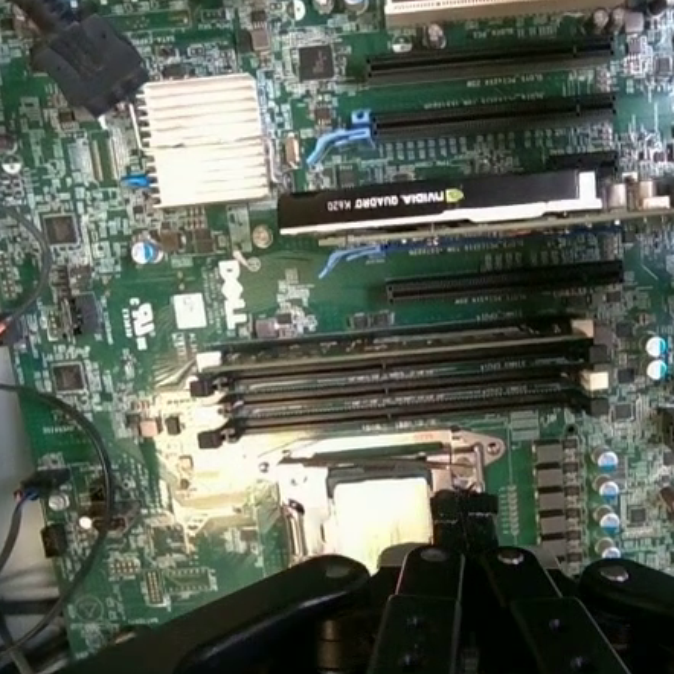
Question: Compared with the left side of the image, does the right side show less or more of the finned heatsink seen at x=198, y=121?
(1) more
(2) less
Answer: 2

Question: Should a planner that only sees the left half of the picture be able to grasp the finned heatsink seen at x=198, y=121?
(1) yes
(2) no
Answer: 1

